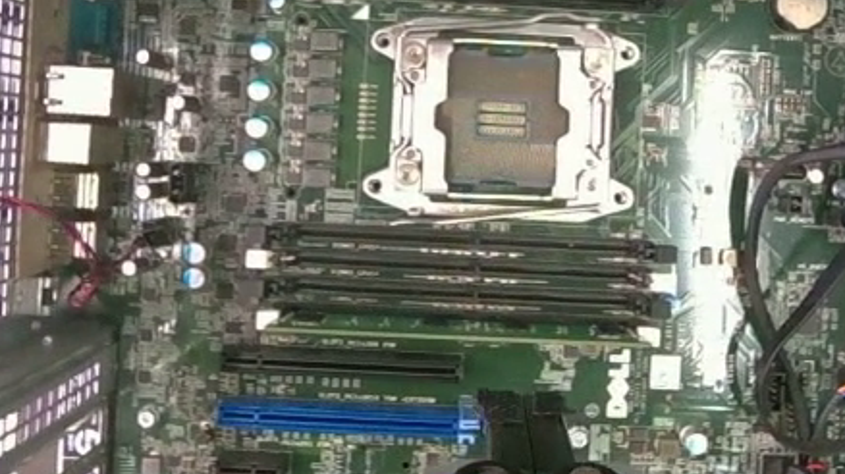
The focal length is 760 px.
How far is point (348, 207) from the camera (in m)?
0.299
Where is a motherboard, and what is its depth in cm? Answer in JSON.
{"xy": [425, 130], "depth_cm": 29.4}
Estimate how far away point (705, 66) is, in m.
0.303
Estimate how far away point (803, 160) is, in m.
0.284
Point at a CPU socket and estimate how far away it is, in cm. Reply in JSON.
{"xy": [502, 101], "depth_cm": 29.9}
